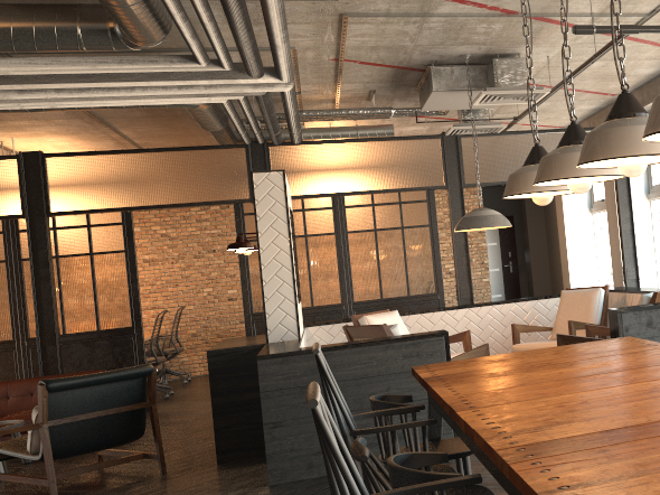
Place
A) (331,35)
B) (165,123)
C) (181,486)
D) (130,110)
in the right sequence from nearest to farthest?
1. (181,486)
2. (331,35)
3. (130,110)
4. (165,123)

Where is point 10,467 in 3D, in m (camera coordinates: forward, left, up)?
(9.06, 2.36, -1.76)

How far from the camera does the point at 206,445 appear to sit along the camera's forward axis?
8.61 meters

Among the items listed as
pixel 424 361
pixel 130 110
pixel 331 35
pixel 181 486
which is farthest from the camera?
pixel 130 110

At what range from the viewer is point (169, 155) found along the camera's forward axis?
10.7 m

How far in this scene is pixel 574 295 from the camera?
9.28 metres

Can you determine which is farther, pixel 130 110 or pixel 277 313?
pixel 130 110

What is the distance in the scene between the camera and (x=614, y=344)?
15.1 ft

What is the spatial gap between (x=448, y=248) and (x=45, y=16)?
984 centimetres

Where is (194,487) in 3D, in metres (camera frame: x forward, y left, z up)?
(6.87, 0.80, -1.56)

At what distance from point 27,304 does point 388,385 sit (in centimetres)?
621

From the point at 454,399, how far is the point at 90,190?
7.75 m

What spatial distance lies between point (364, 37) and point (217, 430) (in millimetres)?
3129

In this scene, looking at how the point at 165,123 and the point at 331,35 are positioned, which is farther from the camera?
the point at 165,123

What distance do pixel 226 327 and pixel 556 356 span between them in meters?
11.3

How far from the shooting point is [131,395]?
758 centimetres

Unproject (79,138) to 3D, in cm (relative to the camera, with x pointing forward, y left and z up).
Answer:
(1237, 261, 124)

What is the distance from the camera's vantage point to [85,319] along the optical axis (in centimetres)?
1175

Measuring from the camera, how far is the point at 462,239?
10737 millimetres

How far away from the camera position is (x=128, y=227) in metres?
11.7

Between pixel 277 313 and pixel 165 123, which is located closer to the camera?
pixel 277 313

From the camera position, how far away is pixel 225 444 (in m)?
7.66

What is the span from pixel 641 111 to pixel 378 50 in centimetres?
549
